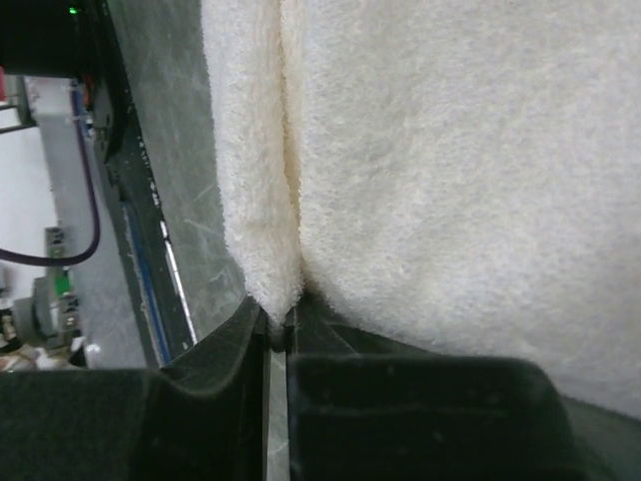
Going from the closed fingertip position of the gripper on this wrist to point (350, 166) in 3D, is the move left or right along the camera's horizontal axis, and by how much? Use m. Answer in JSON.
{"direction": "right", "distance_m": 0.019}

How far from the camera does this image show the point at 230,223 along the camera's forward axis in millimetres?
129

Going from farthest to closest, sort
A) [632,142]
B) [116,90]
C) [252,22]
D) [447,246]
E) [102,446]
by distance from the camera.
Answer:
1. [116,90]
2. [252,22]
3. [447,246]
4. [632,142]
5. [102,446]

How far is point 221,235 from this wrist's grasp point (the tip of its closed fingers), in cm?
7.0

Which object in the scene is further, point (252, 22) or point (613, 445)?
point (252, 22)

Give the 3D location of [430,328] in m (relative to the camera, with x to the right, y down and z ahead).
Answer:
(0.025, 0.020, 0.100)

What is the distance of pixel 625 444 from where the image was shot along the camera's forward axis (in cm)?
8.3

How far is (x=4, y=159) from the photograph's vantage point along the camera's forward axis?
2397 mm

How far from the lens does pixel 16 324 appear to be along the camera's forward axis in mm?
838

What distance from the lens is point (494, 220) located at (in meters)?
0.09

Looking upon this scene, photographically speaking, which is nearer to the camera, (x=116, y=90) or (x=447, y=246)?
(x=447, y=246)

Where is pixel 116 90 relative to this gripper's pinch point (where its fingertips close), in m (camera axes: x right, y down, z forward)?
(-0.133, -0.124, 0.152)

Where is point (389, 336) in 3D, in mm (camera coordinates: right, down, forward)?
(17, 24, 111)

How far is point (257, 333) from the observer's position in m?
0.10

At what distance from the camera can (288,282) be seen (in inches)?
4.94

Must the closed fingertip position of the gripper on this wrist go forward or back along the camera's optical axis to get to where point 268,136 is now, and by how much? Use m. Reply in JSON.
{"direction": "back", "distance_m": 0.026}

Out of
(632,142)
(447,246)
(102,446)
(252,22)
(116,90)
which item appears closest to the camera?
(102,446)

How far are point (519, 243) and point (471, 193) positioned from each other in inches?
0.54

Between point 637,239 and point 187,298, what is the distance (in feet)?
0.75

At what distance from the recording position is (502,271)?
85 mm

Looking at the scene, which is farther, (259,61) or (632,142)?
(259,61)

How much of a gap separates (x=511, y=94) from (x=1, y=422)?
88 millimetres

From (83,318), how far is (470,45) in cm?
66.6

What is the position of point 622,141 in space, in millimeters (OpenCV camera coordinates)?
(49, -16, 71)

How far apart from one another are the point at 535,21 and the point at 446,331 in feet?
0.20

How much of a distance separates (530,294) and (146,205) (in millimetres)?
271

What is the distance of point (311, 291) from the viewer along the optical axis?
125mm
